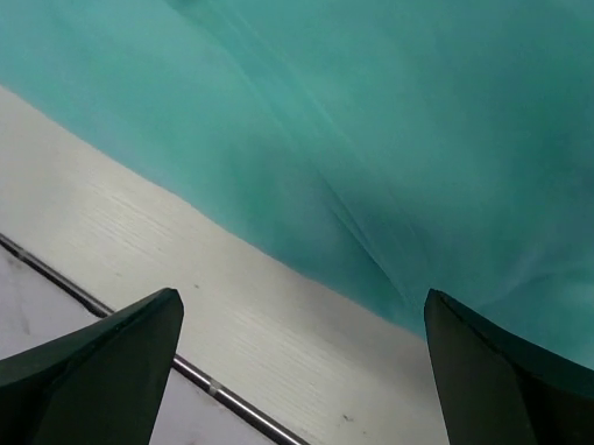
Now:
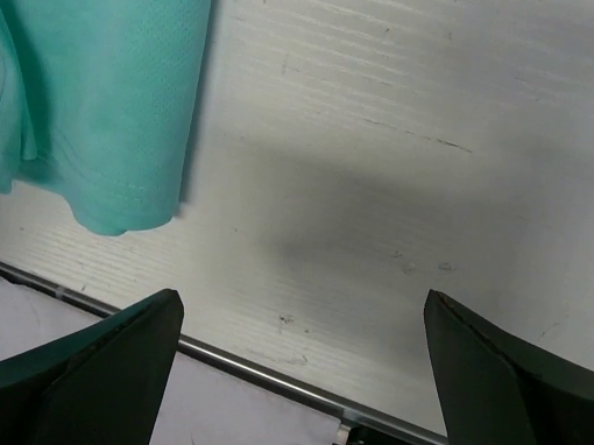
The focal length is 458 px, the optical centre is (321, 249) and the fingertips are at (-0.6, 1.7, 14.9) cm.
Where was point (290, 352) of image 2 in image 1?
[342, 443]
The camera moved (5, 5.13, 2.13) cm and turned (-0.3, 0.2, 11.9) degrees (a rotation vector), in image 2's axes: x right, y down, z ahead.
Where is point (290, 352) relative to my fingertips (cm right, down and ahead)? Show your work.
In image 1: (342, 443)
Lens distortion: small
Corrected for the turn = (342, 443) rotated by (0.3, -0.2, -11.9) degrees = (380, 432)
Parallax in x = 380 - 290 = 90 px
Pixels from centre = 380 - 321 = 59 px
Depth = (focal length * move right - pixels from centre * move ahead) / parallax = (458 * 5 - 59 * 2.13) / 90 = (2290 - 125.67) / 90 = 2164.33 / 90 = 24.0 cm
Right of the camera = (x - centre x) * depth / focal length = (290 - 321) * 24.0 / 458 = -1.6 cm
Down from the camera = (y - centre y) * depth / focal length = (352 - 249) * 24.0 / 458 = 5.4 cm
From the fingertips = (right, down, depth) - fingertips = (-1.6, 5.4, 24.0) - (-0.6, 1.7, 14.9) = (-1.0, 3.7, 9.1) cm
Would the fingertips close on that exact spot? no
